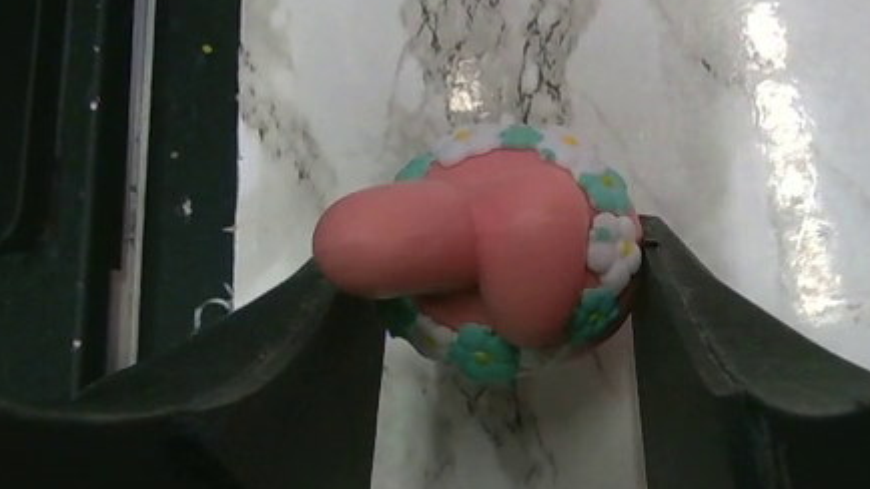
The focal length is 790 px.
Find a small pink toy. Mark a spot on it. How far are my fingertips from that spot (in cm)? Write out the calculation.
Where the fingertips would meet: pixel (512, 236), depth ≈ 14.9 cm
Small pink toy: pixel (496, 257), depth ≈ 10.6 cm
Ahead = object depth − fingertip depth = 10.6 − 14.9 = -4.3 cm
Right of the fingertips ≈ 0.0 cm
Down from the fingertips ≈ -0.3 cm
Distance = √(ahead² + right² + down²) = √((-4.3)² + 0.0² + (-0.3)²) = 4.3 cm
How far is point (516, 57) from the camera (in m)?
0.181
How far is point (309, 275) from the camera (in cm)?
11.1
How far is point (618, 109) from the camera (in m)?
0.173
